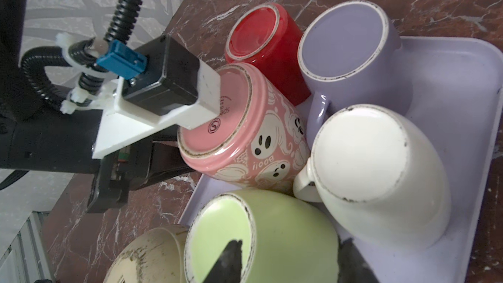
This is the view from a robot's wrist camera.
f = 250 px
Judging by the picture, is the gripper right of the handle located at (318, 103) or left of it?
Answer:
left
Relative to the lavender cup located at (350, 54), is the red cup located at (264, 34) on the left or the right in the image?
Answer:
left
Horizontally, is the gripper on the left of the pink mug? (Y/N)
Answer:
N.
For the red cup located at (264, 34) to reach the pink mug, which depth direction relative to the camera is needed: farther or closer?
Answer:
closer
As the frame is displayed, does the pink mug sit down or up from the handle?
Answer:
down
